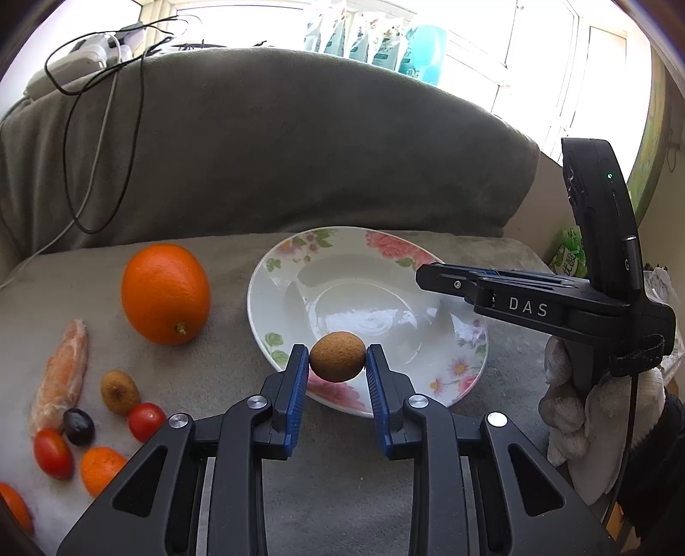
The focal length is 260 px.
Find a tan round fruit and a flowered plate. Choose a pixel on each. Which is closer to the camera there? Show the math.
Tan round fruit: at (338, 356), depth ≈ 11.4 cm
Flowered plate: at (324, 280), depth ≈ 21.6 cm
Comparison: 11.4 < 21.6
Closer: tan round fruit
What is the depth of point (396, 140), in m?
0.26
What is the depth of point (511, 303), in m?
0.10
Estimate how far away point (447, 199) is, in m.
0.34
